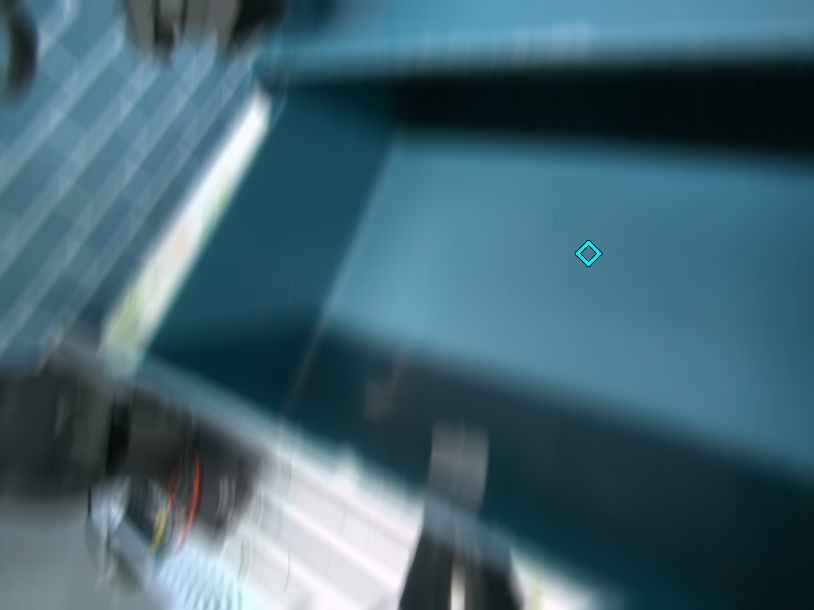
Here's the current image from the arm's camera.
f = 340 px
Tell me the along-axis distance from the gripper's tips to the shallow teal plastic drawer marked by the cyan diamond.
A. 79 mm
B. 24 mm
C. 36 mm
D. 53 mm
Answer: D. 53 mm
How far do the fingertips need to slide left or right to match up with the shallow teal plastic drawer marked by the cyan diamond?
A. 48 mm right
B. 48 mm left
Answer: A. 48 mm right
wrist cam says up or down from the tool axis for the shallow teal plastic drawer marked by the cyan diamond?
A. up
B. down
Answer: A. up
